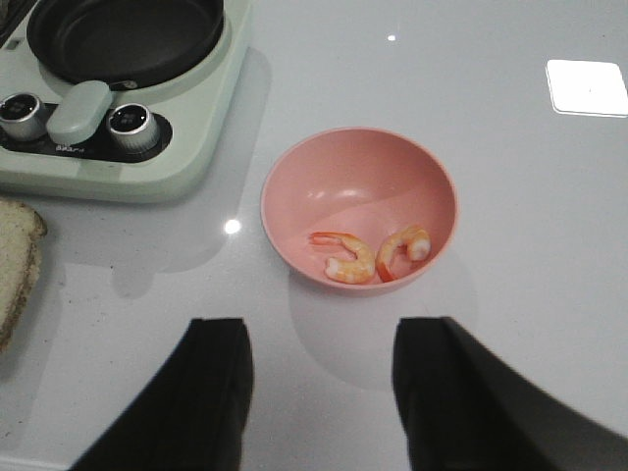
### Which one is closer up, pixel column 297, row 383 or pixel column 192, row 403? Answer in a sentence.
From the camera's viewpoint, the closer of pixel column 297, row 383 and pixel column 192, row 403 is pixel column 192, row 403.

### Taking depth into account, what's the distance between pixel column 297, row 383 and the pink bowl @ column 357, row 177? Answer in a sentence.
The distance separating pixel column 297, row 383 and the pink bowl @ column 357, row 177 is roughly 16.1 cm.

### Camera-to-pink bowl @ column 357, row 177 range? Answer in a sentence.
The camera is separated from the pink bowl @ column 357, row 177 by 37.8 cm.

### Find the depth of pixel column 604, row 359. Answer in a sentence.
Pixel column 604, row 359 lies at roughly 31.8 cm from the camera.

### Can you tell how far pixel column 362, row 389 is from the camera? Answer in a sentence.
In this image, the depth of pixel column 362, row 389 is roughly 31.4 cm.

